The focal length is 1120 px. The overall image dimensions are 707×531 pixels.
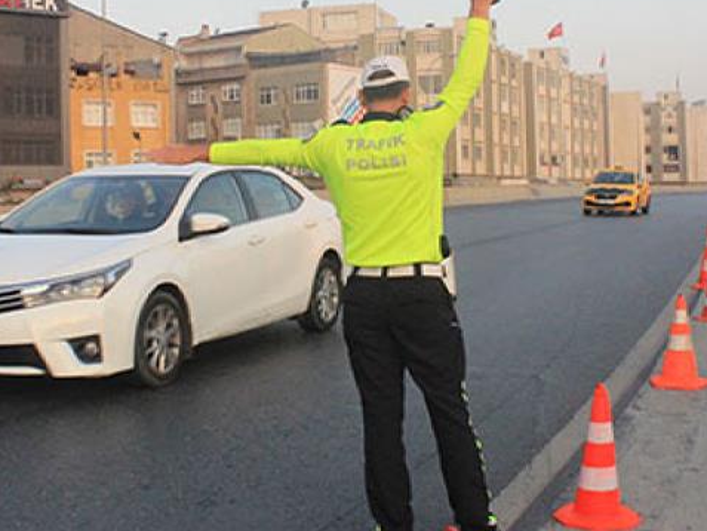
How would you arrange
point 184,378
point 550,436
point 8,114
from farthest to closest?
1. point 8,114
2. point 184,378
3. point 550,436

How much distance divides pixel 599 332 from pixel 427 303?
6.42m

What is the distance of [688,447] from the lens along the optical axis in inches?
239

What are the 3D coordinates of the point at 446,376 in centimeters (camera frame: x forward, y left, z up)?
(427, -36, -42)

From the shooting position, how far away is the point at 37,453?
5.85 metres

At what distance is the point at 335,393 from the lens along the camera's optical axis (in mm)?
7477

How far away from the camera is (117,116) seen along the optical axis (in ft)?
247

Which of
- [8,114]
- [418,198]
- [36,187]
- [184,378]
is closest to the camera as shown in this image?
[418,198]

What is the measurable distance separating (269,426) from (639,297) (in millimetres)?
7746

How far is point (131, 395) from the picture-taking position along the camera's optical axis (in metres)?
7.31

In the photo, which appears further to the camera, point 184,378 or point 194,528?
point 184,378

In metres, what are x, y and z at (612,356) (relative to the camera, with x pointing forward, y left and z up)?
(9.02, -2.09, -0.74)

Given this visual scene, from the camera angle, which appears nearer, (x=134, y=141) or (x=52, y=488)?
(x=52, y=488)

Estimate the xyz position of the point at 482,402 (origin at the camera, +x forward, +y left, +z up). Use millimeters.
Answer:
(7183, -829, -882)

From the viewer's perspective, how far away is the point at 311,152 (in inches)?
174

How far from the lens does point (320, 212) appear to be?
992cm

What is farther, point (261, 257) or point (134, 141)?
point (134, 141)

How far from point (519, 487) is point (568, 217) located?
33.6 metres

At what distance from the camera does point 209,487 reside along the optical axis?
527cm

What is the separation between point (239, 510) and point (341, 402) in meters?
2.33

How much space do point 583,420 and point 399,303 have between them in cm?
286

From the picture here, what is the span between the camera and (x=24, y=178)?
6443cm

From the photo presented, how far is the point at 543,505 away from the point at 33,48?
65246 millimetres
